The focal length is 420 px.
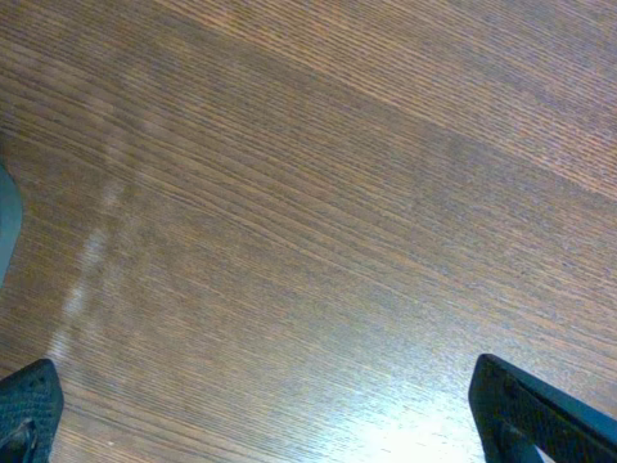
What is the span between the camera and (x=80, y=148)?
0.245 meters

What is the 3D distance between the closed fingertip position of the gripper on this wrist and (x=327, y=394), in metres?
0.199

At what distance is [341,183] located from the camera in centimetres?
26.0

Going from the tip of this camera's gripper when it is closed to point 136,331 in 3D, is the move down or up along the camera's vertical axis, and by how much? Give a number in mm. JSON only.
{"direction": "down", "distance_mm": 31}

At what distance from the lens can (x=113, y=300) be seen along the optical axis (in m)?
0.260

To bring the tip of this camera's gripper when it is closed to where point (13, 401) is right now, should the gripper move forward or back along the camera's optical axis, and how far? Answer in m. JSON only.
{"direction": "back", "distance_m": 0.022}

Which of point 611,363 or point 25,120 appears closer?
point 25,120

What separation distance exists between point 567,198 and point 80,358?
0.327 m

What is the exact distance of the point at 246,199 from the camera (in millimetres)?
257

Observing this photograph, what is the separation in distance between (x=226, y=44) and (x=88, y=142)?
10.4cm

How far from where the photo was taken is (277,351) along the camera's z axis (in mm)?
272

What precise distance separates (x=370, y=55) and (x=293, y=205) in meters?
0.099

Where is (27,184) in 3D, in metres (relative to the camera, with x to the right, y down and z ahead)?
(-0.177, -0.030, 0.246)

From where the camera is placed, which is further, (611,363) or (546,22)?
(611,363)

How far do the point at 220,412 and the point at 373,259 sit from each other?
0.144 m

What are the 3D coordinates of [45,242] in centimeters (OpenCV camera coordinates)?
(-16.8, 0.7, 25.1)

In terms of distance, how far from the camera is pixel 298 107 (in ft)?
0.826

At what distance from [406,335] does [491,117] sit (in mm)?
144

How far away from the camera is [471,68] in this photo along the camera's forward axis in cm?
25.6

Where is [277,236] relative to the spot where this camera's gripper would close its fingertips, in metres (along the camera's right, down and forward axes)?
(-0.010, -0.031, 0.167)

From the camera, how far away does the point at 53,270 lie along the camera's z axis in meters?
0.254

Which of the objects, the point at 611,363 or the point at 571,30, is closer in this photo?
the point at 571,30

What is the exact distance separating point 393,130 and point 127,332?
212 millimetres

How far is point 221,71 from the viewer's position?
0.806 ft

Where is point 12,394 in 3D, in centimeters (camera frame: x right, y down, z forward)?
(-5.6, 3.1, 7.3)
